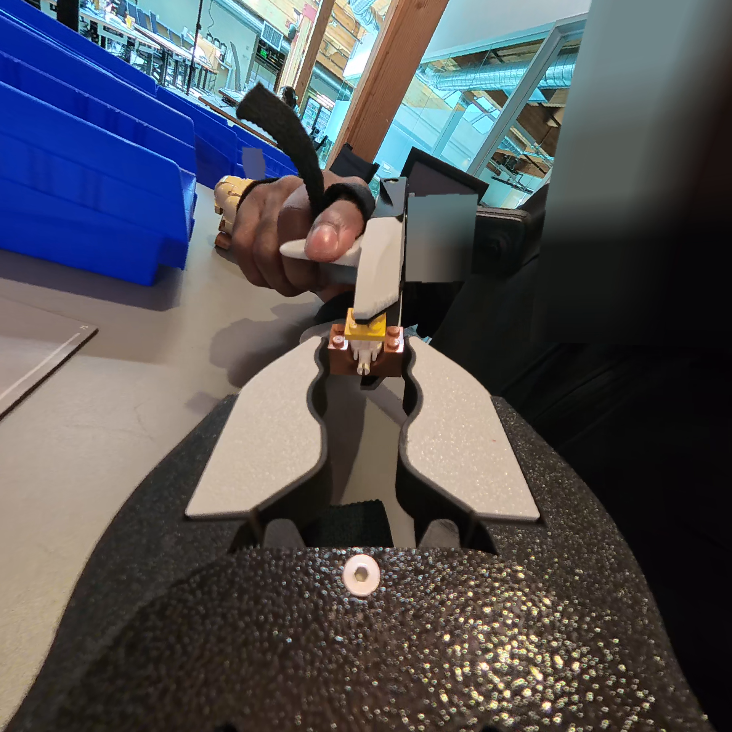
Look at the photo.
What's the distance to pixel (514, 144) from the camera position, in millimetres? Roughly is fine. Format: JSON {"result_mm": 4078}
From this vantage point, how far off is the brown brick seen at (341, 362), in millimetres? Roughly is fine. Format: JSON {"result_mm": 130}
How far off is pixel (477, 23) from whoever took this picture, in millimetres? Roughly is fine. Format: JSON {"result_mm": 3189}
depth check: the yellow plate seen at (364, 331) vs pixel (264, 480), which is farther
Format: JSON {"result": "yellow plate seen at (364, 331)"}
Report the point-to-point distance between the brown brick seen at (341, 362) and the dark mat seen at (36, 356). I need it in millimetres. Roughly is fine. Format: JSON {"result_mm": 166}
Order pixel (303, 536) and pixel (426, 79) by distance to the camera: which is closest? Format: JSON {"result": "pixel (303, 536)"}
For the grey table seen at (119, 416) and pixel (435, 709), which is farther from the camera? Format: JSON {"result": "grey table seen at (119, 416)"}
